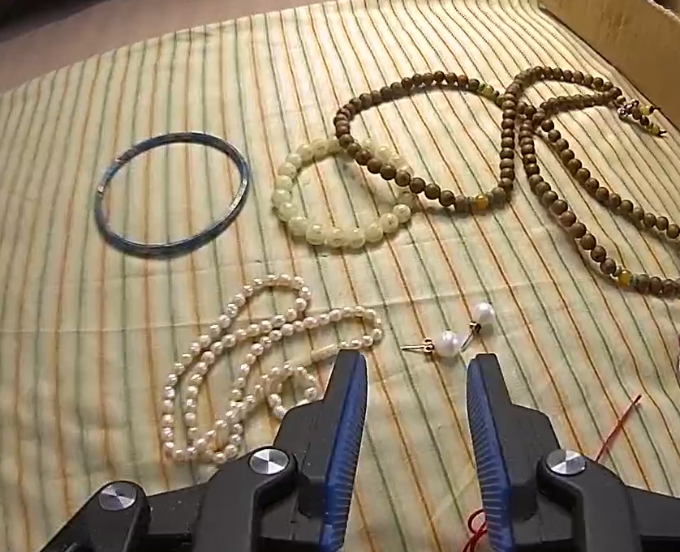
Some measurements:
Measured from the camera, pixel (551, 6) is 30 cm away.
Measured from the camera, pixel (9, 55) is 28 cm away.
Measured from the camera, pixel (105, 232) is 19 cm away.
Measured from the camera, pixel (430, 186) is 20 cm away.
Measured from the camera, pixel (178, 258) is 19 cm away.
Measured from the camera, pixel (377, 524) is 14 cm away.
